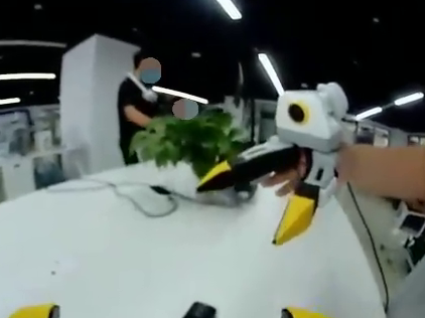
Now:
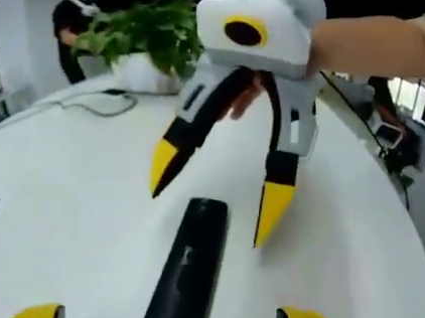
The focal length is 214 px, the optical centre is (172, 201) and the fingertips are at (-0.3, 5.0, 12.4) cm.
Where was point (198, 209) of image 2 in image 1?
[197, 310]
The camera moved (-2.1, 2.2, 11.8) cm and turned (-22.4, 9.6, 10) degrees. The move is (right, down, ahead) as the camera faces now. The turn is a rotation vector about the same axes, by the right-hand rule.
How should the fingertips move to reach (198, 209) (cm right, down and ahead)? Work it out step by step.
In image 1: (197, 310)
Lens distortion: too large to triangulate
Estimated depth ≈ 19.3 cm
Right of the camera = (x - centre x) × depth / focal length = (198 - 172) × 19.3 / 214 = 2.3 cm
Down from the camera = (y - centre y) × depth / focal length = (209 - 201) × 19.3 / 214 = 0.7 cm
Offset = (right, down, depth) - fingertips = (2.3, 0.7, 19.3) - (-0.3, 5.0, 12.4) = (2.6, -4.3, 6.9) cm
Would closing now pinch that exact spot? no
